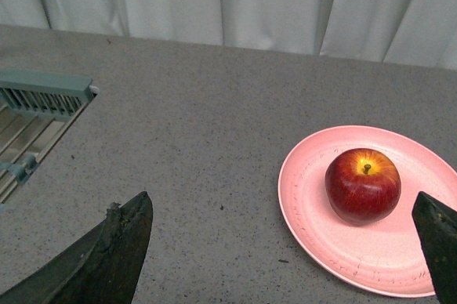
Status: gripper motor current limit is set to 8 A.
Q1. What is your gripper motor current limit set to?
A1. My gripper motor current limit is set to 8 A.

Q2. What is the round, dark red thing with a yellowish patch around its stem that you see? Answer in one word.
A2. Apple

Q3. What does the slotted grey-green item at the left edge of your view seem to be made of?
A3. Probably plastic

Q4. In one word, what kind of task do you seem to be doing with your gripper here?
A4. Pick-and-place

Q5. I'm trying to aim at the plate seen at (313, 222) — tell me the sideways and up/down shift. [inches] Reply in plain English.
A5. The move is 2.5 inches right and 7.4 inches down.

